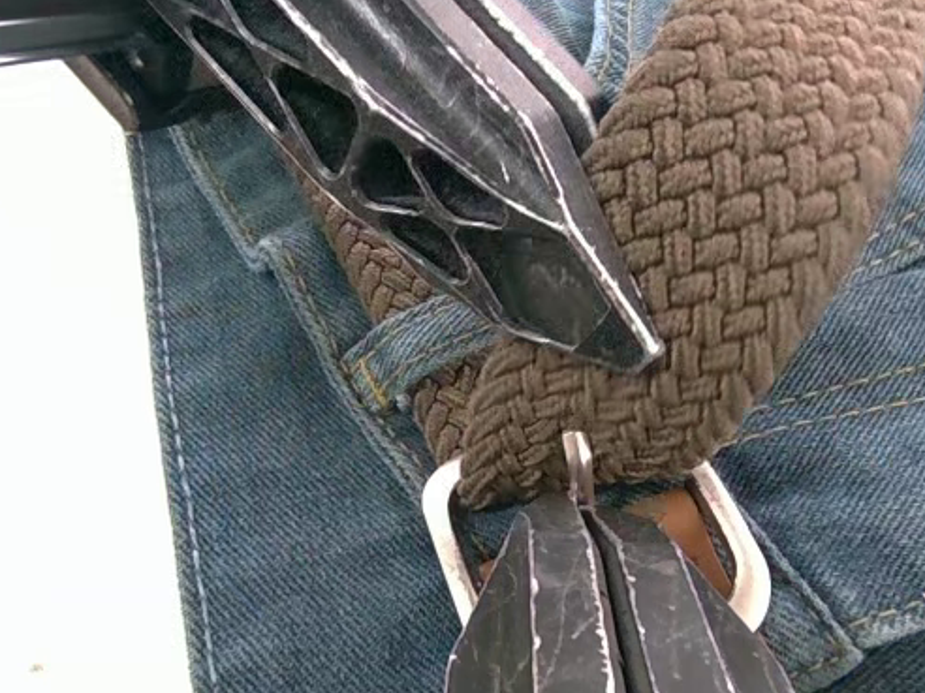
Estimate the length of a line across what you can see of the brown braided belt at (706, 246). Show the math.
Real size ≈ 3.2 cm
Edge pixels: (587, 167), (817, 320)
Size in the image = √((817 − 587)² + (320 − 167)²) = 276 px
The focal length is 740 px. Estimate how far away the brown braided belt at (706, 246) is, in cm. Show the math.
Depth = focal length × real size / size in the image = 740 × 3.2 / 276 = 8.6 cm
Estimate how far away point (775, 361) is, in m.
0.09
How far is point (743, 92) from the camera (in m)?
0.08
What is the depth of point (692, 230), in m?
0.09
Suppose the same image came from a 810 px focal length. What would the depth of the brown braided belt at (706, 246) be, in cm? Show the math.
Depth = focal length × real size / size in the image = 810 × 3.2 / 276 = 9.4 cm
